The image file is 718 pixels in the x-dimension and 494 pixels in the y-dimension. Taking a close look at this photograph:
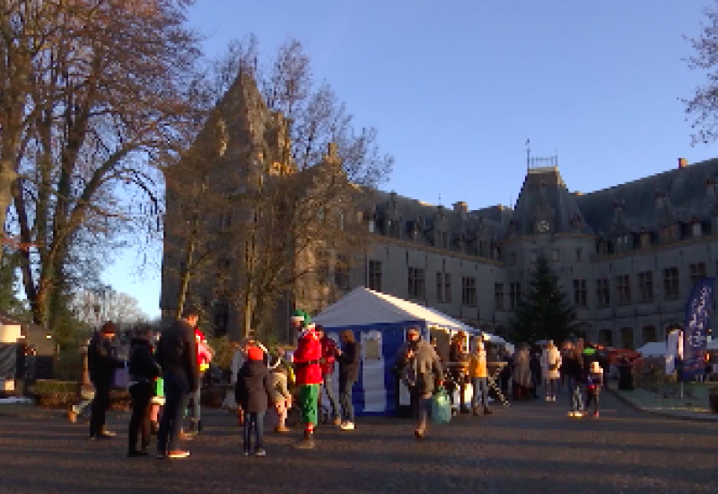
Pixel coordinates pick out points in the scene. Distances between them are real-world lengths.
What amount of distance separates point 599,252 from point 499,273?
7.49 m

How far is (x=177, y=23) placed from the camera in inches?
706

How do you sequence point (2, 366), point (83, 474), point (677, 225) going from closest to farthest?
point (83, 474) → point (2, 366) → point (677, 225)

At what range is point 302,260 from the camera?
98.0 ft

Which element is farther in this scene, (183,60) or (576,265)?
(576,265)

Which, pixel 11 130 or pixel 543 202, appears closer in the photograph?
pixel 11 130

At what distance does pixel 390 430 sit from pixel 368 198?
1852 centimetres

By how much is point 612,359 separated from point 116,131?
24241mm

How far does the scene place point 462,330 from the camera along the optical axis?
17969mm

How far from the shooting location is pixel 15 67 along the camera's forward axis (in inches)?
609

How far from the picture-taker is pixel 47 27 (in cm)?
1634

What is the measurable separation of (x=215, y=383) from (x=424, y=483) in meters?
13.4

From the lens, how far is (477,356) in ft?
51.2

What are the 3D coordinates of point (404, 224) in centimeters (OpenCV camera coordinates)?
(314, -159, 5097)

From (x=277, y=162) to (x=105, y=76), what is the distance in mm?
12158

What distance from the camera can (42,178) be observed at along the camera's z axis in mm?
18547

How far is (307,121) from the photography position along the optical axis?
28.3m

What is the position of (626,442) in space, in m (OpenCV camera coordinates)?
(3.72, 2.72, 10.24)

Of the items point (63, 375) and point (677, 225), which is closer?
point (63, 375)

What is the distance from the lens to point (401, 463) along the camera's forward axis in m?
8.20

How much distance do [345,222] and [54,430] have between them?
61.1 ft

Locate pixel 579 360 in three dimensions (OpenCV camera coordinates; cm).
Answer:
(440, 227, 1470)

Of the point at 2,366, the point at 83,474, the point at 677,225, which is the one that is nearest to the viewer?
the point at 83,474
